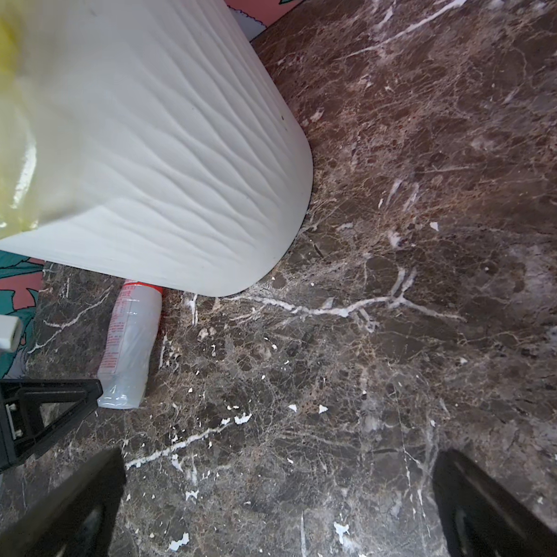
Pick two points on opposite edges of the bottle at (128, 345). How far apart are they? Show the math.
True span ≈ 4.9 cm
Edge pixels: (106, 341), (151, 351)
Span in the image = sqrt((151 - 106)^2 + (351 - 341)^2) = 46 px
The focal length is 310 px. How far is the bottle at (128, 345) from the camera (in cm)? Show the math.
Distance from the camera = focal length * true span / span in the image = 310 * 4.9 / 46 = 33.0 cm
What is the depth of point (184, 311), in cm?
38.5
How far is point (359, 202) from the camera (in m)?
0.29
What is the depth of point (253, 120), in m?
0.23
